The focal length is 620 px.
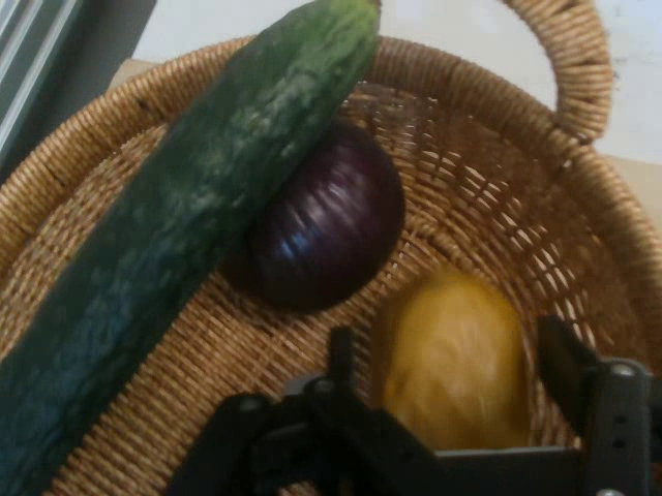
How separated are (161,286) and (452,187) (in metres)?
0.13

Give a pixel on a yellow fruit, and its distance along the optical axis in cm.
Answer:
(455, 357), 19.9 cm

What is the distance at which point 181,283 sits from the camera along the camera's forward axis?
201mm

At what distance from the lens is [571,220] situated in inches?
8.78

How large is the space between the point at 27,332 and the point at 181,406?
0.301ft

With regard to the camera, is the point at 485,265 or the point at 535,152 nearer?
the point at 535,152

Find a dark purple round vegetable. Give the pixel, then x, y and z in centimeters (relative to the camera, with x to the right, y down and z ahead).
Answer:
(325, 233), at (-0.2, -0.5, 22.6)

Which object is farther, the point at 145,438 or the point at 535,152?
the point at 145,438

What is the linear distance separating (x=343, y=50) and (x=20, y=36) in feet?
1.16

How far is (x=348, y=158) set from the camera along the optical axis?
0.755 feet

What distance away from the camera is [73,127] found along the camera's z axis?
26.0 centimetres

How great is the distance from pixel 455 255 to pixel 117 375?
0.484 ft

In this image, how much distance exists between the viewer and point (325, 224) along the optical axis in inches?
8.88

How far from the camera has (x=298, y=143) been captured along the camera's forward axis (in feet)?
0.67

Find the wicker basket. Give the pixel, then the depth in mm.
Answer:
[486,197], 260 mm

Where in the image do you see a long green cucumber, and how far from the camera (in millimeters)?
(177,237), 196 millimeters

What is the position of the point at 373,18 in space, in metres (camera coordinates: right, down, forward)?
(0.014, -0.076, 0.207)

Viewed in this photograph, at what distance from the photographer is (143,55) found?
0.37 m

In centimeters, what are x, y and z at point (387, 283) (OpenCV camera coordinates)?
(2.5, 1.6, 27.7)

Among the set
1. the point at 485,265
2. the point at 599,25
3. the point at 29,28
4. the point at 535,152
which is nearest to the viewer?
the point at 599,25

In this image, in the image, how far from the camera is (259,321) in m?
0.28
